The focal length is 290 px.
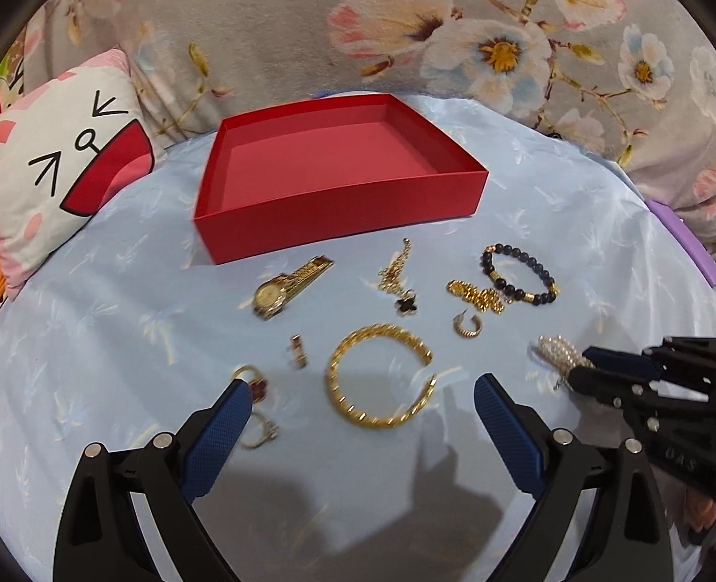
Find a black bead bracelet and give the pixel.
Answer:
[520, 278]

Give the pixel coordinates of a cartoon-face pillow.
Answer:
(66, 170)

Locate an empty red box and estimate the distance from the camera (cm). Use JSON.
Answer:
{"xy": [333, 175], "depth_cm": 29.2}

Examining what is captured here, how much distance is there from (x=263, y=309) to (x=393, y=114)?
1.106 feet

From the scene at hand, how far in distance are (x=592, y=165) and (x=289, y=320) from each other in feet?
1.644

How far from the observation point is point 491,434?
89 mm

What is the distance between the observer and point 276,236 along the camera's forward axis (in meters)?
0.211

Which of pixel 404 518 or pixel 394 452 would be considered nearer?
pixel 404 518

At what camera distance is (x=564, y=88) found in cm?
30.1

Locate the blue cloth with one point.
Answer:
(103, 320)

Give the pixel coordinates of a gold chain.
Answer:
[476,296]

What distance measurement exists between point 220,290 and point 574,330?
0.264 meters

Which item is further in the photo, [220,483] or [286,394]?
[286,394]

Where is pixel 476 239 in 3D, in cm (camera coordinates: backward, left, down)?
(-23.5, -10.3, -4.5)

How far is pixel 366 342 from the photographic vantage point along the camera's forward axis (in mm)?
166

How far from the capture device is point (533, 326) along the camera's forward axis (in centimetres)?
17.2

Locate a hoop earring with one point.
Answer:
[466,324]

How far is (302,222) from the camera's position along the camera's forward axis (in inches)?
8.21

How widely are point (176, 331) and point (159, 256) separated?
10.3cm

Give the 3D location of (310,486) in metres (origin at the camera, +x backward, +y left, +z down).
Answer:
(-0.110, 0.022, 0.090)

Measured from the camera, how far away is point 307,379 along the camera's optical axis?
0.491 feet

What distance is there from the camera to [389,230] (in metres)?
0.240

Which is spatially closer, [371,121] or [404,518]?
[404,518]
